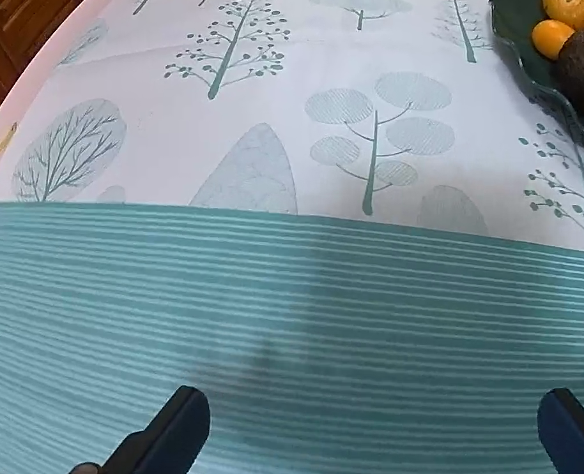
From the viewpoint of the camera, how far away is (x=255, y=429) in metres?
0.144

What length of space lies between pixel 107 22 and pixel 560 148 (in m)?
0.380

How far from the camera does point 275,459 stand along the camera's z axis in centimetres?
13.8

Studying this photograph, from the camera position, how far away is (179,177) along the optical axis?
0.201 m

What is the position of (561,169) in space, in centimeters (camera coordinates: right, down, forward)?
(14.7, -4.3, 18.0)

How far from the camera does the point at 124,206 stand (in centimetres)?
19.9

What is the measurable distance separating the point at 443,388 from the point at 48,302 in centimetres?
20.0

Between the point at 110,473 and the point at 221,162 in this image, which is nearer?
the point at 110,473

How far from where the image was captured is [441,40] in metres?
0.233

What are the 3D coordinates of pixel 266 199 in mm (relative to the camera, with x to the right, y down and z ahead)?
(-13, -18, 189)

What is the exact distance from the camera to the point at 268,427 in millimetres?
144

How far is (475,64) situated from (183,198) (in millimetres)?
196

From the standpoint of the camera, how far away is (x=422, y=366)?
0.147 m

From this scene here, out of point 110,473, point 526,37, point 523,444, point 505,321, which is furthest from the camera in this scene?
point 526,37

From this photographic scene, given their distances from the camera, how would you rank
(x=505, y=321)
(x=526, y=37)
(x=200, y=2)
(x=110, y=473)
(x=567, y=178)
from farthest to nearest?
(x=200, y=2)
(x=526, y=37)
(x=567, y=178)
(x=505, y=321)
(x=110, y=473)

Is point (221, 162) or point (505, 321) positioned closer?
point (505, 321)

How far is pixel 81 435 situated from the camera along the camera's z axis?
150 mm

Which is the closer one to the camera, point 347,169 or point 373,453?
point 373,453

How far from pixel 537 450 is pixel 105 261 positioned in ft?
0.727

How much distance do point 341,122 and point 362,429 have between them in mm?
152

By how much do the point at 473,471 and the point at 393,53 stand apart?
23.8 centimetres

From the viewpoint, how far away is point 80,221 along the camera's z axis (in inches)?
7.86

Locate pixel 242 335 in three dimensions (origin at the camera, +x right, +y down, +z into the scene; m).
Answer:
(-0.022, 0.041, 0.162)
